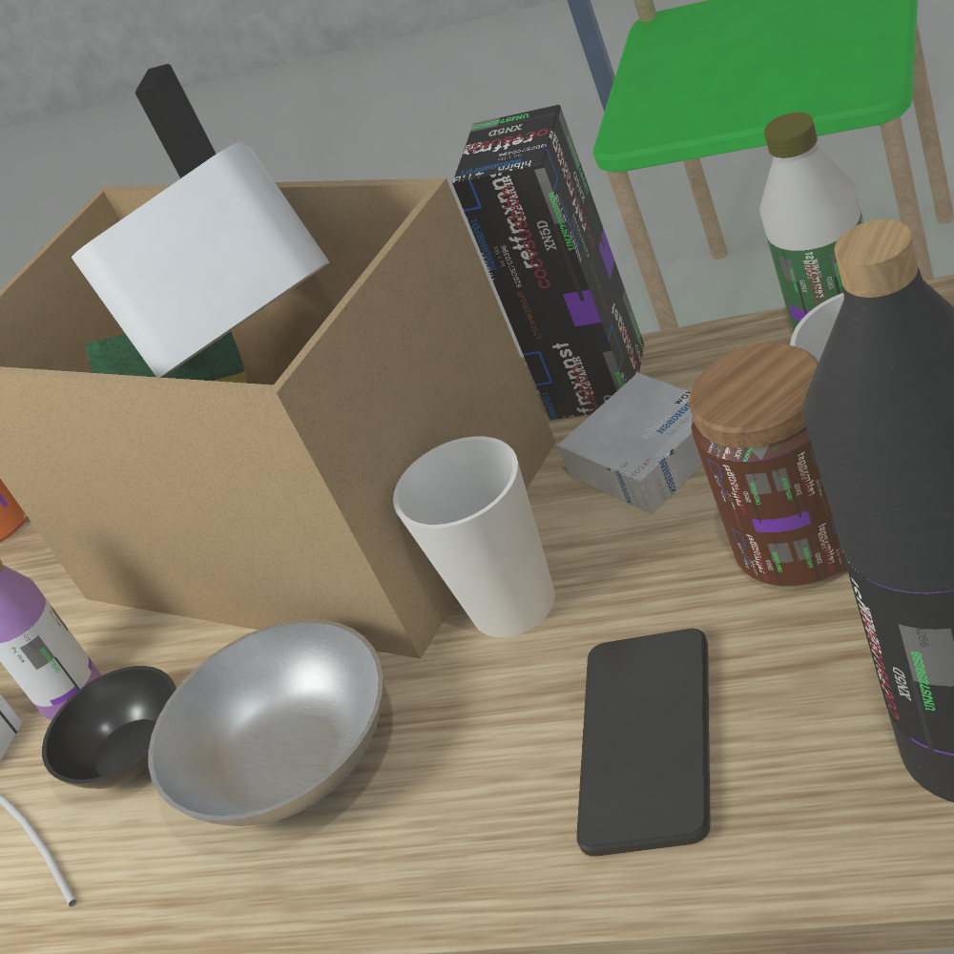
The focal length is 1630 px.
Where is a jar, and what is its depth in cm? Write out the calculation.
Pixel: (765, 464)
Opposite edges: (748, 346), (780, 585)
Span in the image = sqrt((780 - 748)^2 + (585 - 346)^2) = 241 px
Real span ≈ 14.0 cm
Depth = focal length * real span / span in the image = 1630 * 14.0 / 241 = 94.7 cm
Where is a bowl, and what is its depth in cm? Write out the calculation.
Pixel: (268, 723)
Opposite edges: (181, 812), (360, 633)
Span in the image = sqrt((360 - 181)^2 + (812 - 633)^2) = 253 px
Real span ≈ 14.9 cm
Depth = focal length * real span / span in the image = 1630 * 14.9 / 253 = 96.0 cm
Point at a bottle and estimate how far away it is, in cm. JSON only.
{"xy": [895, 481], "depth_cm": 66.7}
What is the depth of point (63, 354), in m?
1.14
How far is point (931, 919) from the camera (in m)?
0.77
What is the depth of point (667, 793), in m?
0.86
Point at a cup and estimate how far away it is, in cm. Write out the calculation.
Pixel: (485, 542)
Opposite edges: (432, 449), (547, 613)
Span in the image = sqrt((547 - 432)^2 + (613 - 449)^2) = 200 px
Real span ≈ 12.3 cm
Depth = focal length * real span / span in the image = 1630 * 12.3 / 200 = 100.2 cm
